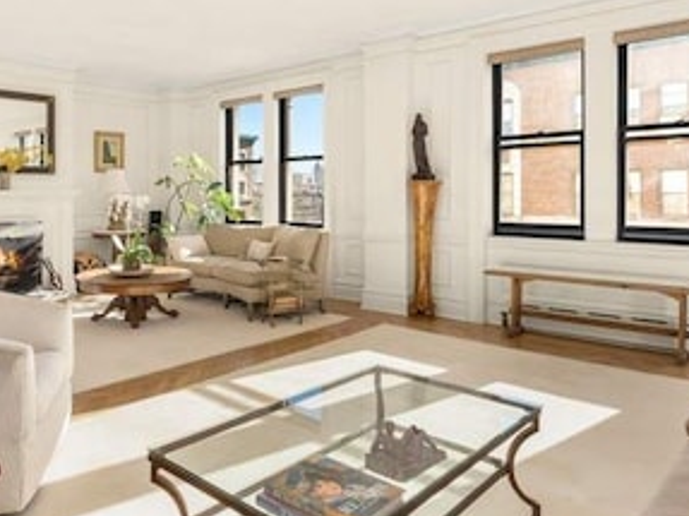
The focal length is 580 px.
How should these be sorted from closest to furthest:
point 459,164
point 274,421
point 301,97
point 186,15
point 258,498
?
point 258,498
point 274,421
point 186,15
point 459,164
point 301,97

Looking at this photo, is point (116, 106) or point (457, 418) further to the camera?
point (116, 106)

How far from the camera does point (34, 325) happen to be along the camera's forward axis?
2.63 m

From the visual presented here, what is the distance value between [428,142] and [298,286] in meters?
1.89

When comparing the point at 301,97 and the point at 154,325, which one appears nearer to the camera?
the point at 154,325

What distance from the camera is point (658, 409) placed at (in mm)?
3539

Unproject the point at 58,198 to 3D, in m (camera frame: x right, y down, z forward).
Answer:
(-3.32, -0.70, 6.26)

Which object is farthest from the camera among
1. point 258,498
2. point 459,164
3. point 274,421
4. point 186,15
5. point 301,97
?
point 301,97

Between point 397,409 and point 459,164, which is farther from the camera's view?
point 459,164

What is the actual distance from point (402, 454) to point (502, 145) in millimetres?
3934

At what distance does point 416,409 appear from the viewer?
103 inches

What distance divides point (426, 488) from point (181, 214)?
270 inches

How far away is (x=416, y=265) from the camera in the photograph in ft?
19.2

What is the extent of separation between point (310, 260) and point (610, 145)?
8.95 ft

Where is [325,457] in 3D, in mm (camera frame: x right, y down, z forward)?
(-90, 670, 2101)

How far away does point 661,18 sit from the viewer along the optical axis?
15.0 ft

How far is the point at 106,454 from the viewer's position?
2.61 m

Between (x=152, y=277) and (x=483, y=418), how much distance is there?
3416 millimetres

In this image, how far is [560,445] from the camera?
3.00 m

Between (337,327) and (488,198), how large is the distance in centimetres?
181

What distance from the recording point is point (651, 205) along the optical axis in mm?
4906

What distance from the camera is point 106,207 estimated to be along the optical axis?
7.30m

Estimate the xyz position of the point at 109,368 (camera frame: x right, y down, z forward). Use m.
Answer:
(-1.60, 0.72, 3.80)
